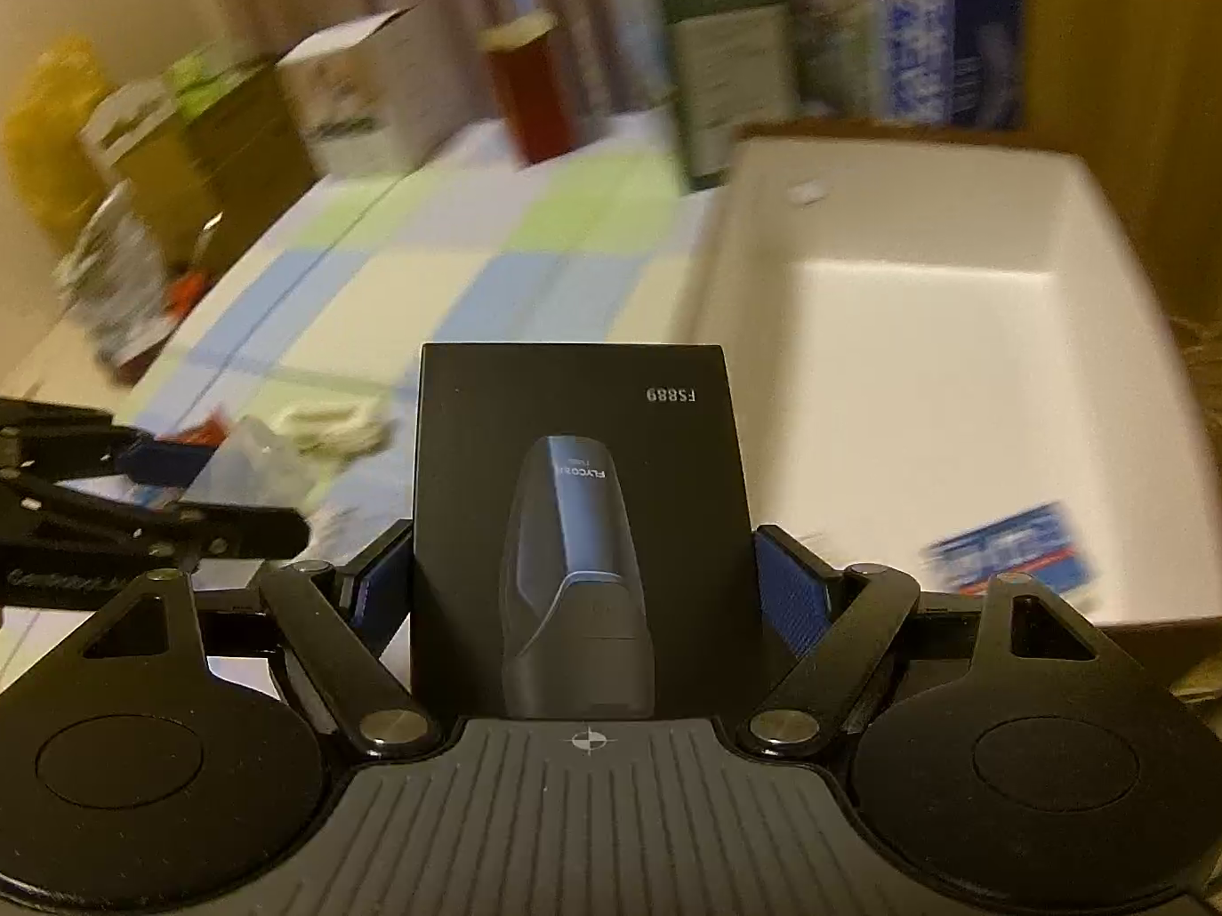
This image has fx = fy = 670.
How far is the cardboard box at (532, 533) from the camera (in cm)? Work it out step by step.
Real size ≈ 6.7 cm
Edges: (414, 533), (750, 533)
Apparent size = 750 - 414 = 336 px
Depth = focal length × real size / apparent size = 670 × 6.7 / 336 = 13.4 cm
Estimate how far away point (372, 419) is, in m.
0.45
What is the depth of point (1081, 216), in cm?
34.0
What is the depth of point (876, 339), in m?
0.41
